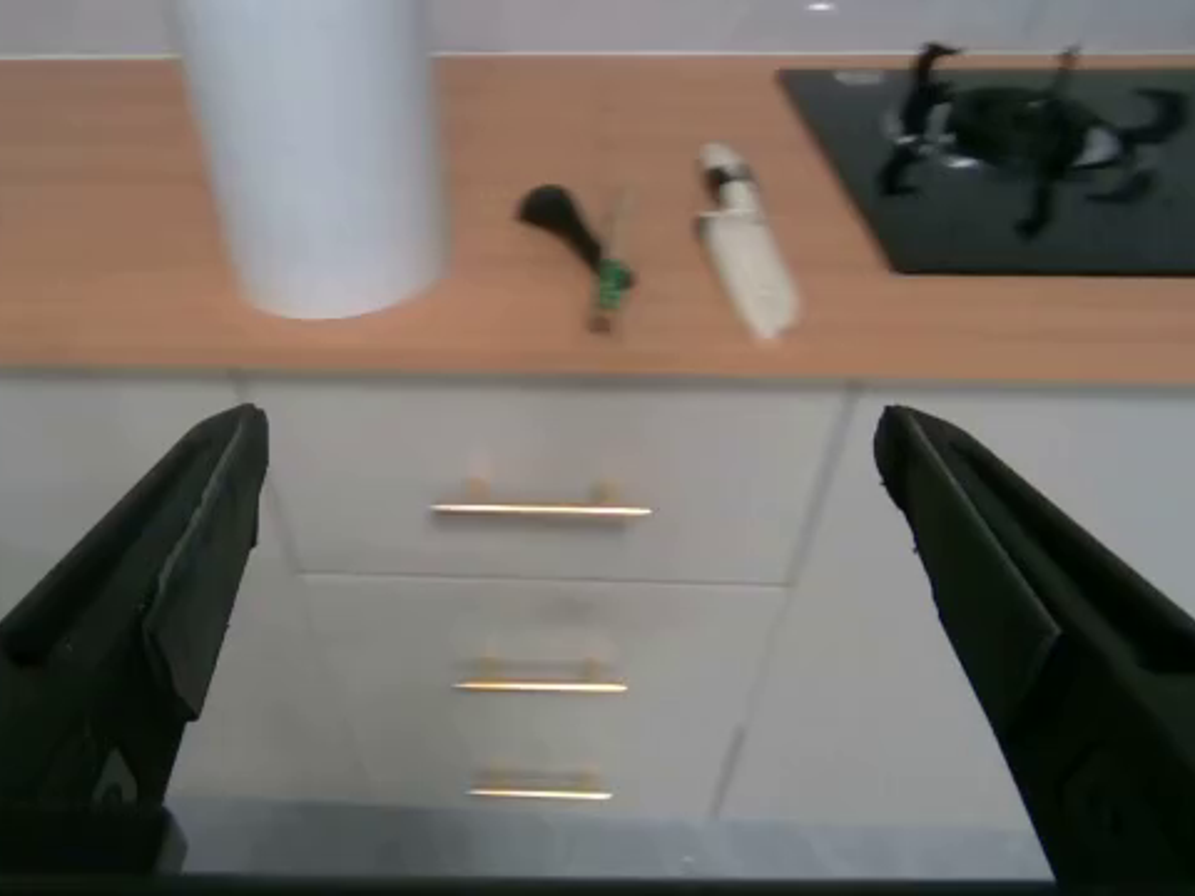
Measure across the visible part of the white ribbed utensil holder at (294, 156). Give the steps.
Real size ~ 12.7 cm
Edge pixels: (211, 164), (436, 143)
Apparent size = sqrt((436 - 211)**2 + (164 - 143)**2) = 226 px
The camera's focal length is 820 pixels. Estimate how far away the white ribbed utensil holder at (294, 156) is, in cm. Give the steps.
Distance = focal length * real size / apparent size = 820 * 12.7 / 226 = 46.1 cm
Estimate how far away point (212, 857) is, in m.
0.996
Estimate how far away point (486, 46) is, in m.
0.885
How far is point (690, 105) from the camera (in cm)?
74.7
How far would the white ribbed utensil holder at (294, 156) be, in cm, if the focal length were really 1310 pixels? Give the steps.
Distance = focal length * real size / apparent size = 1310 * 12.7 / 226 = 73.6 cm
